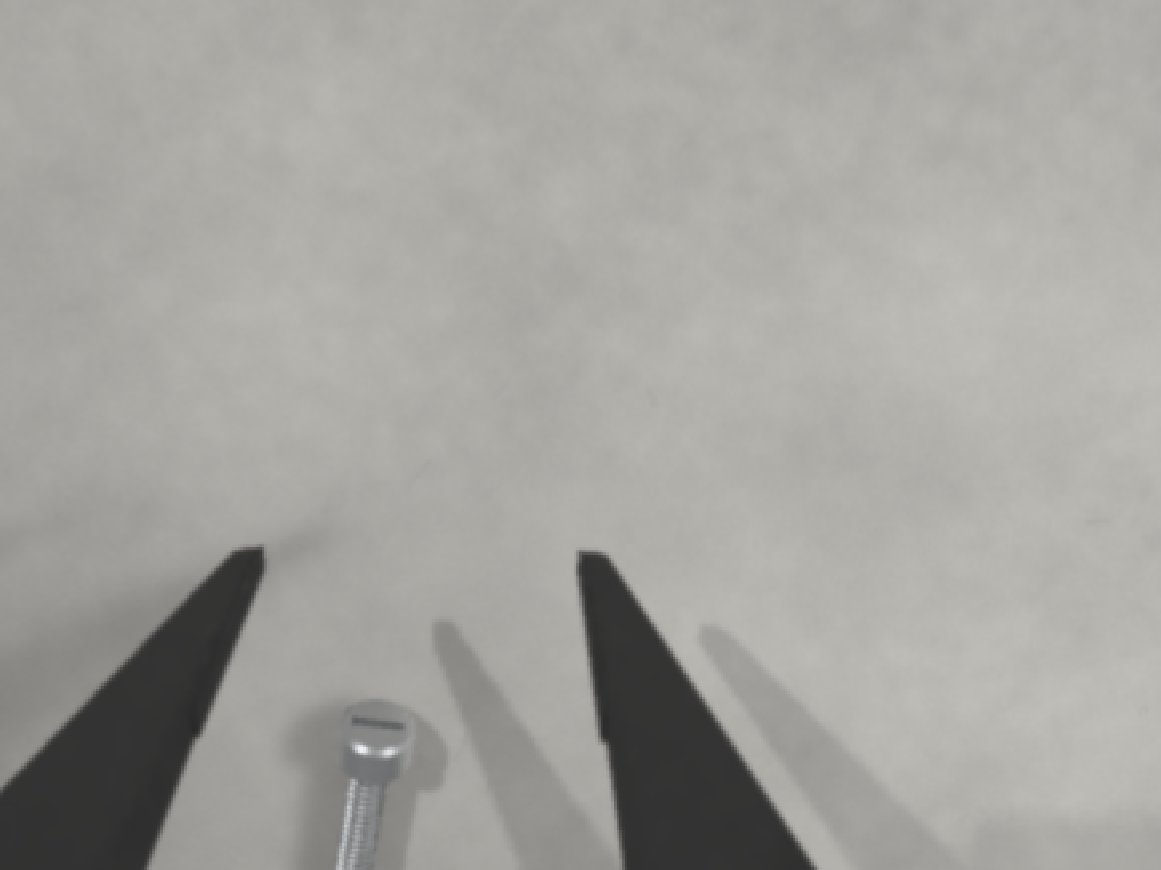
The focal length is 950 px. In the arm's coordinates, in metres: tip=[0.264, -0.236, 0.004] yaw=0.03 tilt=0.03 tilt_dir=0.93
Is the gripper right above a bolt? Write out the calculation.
Bolt: pixel (369, 764)
Going straight down, the gripper lands at: (433, 435)
Offset right in the picture ≈ -0.012 m
Offset up in the picture ≈ -0.062 m
Picture right, in the arm's axes = (cos(yaw), sin(yaw)) = (cos(0.03), sin(0.03)) = (1.000, 0.030)
Picture up, in the arm's axes = (-sin(yaw), cos(yaw)) = (-0.030, 1.000)
Move = offset right × picture right + offset up × picture up = -0.012 × (1.000, 0.030) + (-0.062) × (-0.030, 1.000) = (-0.010, -0.062) m
New position = tip + move = (0.264, -0.236) + (-0.010, -0.062) = (0.254, -0.298) m
Distance to move = √((-0.010)² + (-0.062)²) = 0.063 m
Lined up (within 0.02 m)? 0.063 ≥ 0.02, so no
